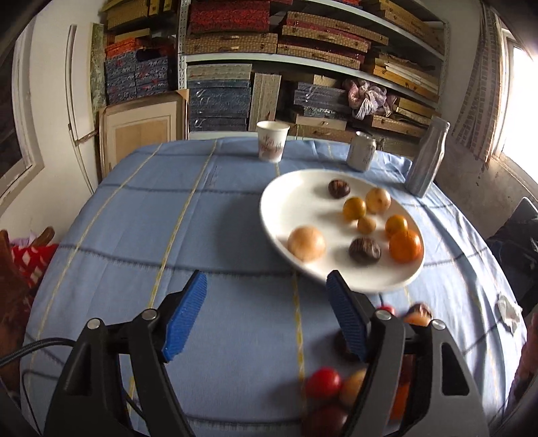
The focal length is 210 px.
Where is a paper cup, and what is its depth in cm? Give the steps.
Pixel: (272, 141)
Opposite edges: (257, 137), (285, 144)
Apparent size = sqrt((285 - 257)**2 + (144 - 137)**2) = 29 px
Real size ~ 6.2 cm
Distance from the camera = focal length * real size / apparent size = 210 * 6.2 / 29 = 44.9 cm
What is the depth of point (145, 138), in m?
1.032
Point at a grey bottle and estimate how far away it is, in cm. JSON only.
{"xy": [427, 158], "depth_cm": 36.4}
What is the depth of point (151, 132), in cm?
102.2
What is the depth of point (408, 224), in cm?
28.4
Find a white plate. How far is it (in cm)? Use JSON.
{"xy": [293, 198], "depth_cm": 32.9}
